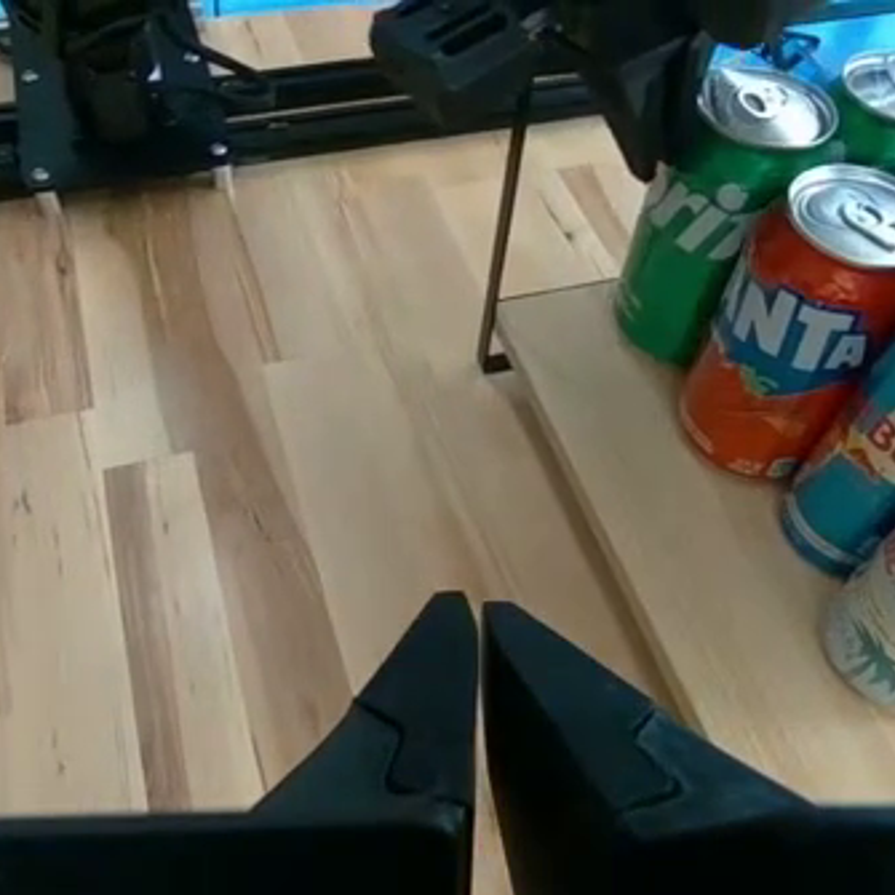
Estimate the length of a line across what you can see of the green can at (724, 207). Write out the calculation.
Physical size ≈ 12.5 cm
Edges: (651, 354), (791, 74)
Size in the image = √((791 - 651)² + (354 - 74)²) = 313 px
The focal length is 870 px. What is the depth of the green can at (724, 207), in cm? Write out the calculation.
Distance from the camera = focal length · physical size / size in the image = 870 · 12.5 / 313 = 34.7 cm
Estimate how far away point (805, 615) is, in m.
0.347
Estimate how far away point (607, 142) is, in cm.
59.9
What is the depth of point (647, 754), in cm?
6.6
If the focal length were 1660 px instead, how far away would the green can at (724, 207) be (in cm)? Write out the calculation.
Distance from the camera = focal length · physical size / size in the image = 1660 · 12.5 / 313 = 66.3 cm
